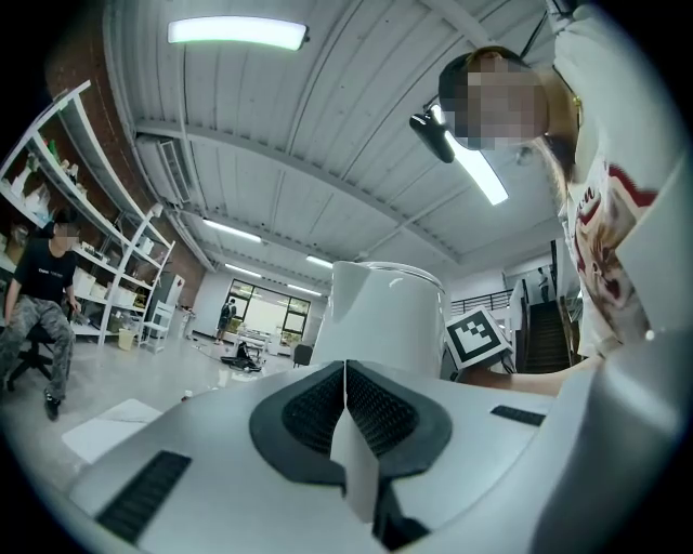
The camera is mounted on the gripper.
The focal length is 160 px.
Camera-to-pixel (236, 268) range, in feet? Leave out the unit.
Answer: 15.5
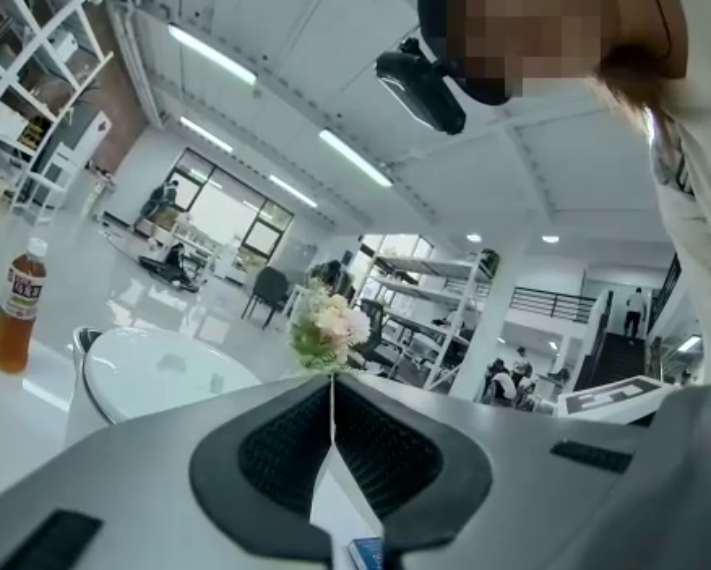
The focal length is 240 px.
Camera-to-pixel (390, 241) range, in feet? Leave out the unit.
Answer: 18.9
